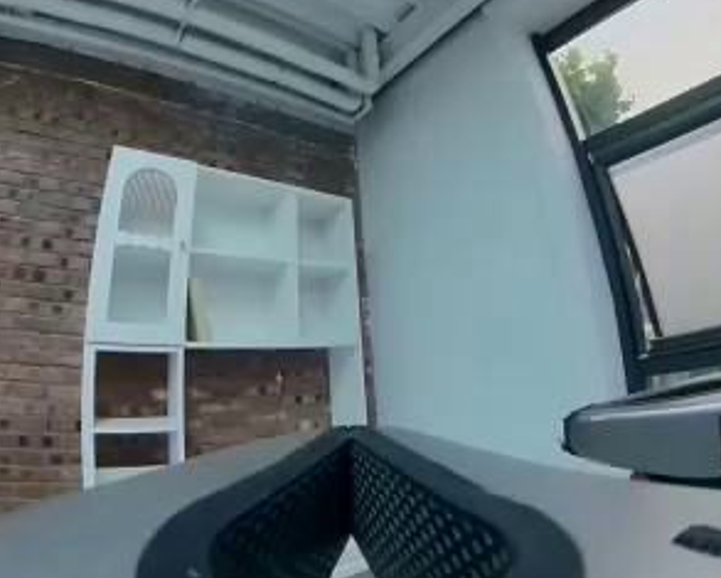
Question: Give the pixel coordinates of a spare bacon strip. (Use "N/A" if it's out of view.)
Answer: N/A

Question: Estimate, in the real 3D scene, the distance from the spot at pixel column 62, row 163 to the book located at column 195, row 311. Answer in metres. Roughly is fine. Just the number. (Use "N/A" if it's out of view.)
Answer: 0.9

